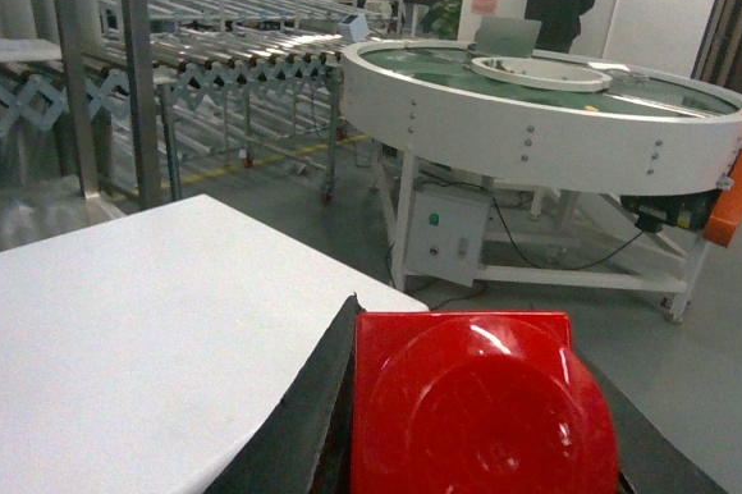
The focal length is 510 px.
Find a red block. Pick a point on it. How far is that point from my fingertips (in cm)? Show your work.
Where the fingertips would meet: pixel (440, 315), depth ≈ 10.1 cm
Red block: pixel (484, 408), depth ≈ 6.2 cm
Forward = object depth - fingertip depth = 6.2 - 10.1 = -3.9 cm
Right of the fingertips ≈ 0.2 cm
Down from the fingertips ≈ 0.2 cm
Total distance = √(forward² + right² + down²) = √((-3.9)² + 0.2² + 0.2²) = 3.9 cm
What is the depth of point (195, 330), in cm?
57.0
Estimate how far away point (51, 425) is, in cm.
43.8
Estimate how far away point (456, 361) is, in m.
0.065
